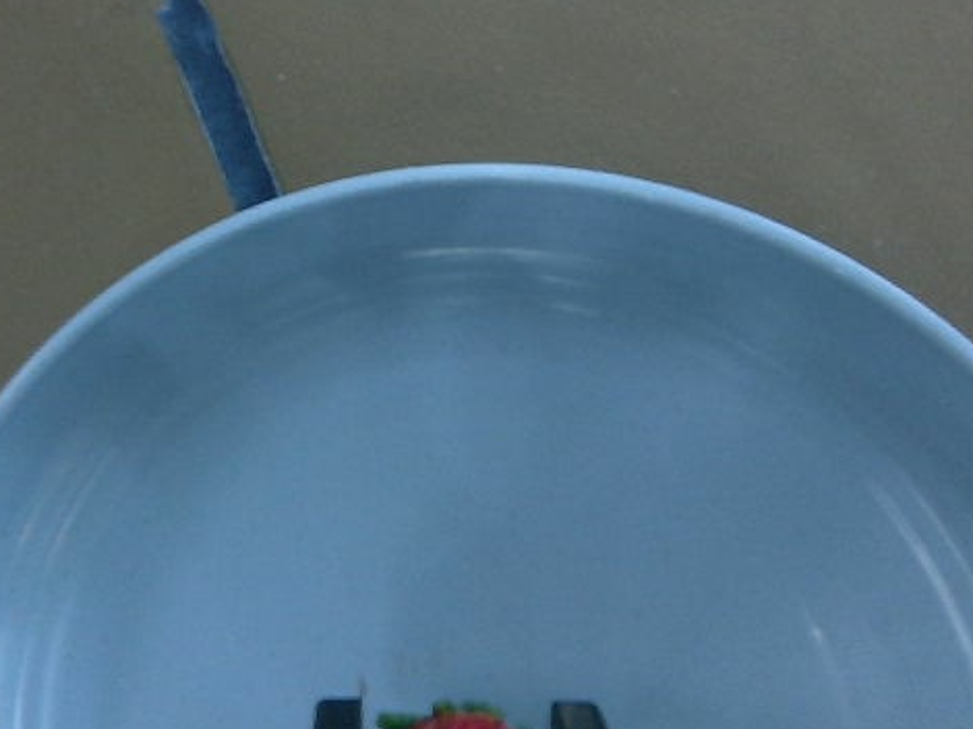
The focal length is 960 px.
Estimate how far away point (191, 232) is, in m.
0.179
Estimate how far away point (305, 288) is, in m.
0.158
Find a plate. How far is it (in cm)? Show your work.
Pixel: (439, 431)
Endpoints: (448, 168), (448, 701)
Size in the image = 701 - 168 = 533 px
True size ≈ 9.0 cm
Depth = focal length · true size / size in the image = 960 · 9.0 / 533 = 16.2 cm
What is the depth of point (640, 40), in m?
0.168
